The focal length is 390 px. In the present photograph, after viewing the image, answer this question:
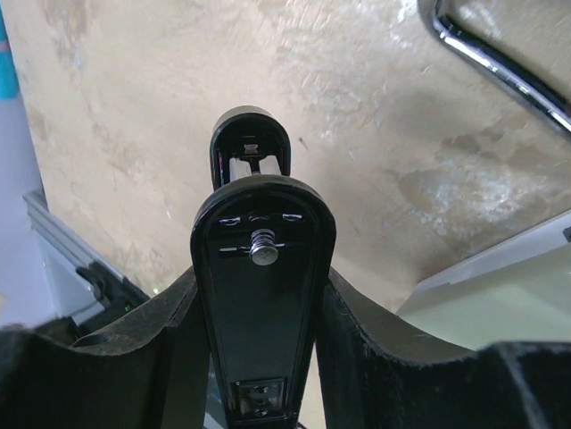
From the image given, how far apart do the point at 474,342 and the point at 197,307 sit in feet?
0.42

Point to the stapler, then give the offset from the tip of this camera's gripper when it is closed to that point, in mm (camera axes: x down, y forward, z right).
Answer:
(264, 259), offset (-16, -45, 3)

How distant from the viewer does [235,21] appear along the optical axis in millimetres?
235

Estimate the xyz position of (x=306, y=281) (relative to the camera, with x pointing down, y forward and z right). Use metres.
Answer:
(0.019, 0.111, 0.006)

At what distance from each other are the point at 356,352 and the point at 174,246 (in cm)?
33.2

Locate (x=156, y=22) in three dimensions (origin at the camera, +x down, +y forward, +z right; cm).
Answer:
(-13.9, 27.8, -9.4)

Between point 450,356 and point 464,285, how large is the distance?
119 mm

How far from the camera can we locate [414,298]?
201 millimetres

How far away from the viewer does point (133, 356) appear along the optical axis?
58mm

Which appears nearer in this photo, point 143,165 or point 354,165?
point 354,165

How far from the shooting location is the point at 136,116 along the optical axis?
0.34 m

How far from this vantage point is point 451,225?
203 millimetres

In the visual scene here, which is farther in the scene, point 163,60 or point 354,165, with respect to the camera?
point 163,60

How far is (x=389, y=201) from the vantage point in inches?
8.63

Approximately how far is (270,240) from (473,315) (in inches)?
4.21

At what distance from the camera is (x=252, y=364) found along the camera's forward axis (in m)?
0.13

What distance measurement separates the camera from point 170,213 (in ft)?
1.19

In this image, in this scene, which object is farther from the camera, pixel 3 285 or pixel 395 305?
pixel 3 285
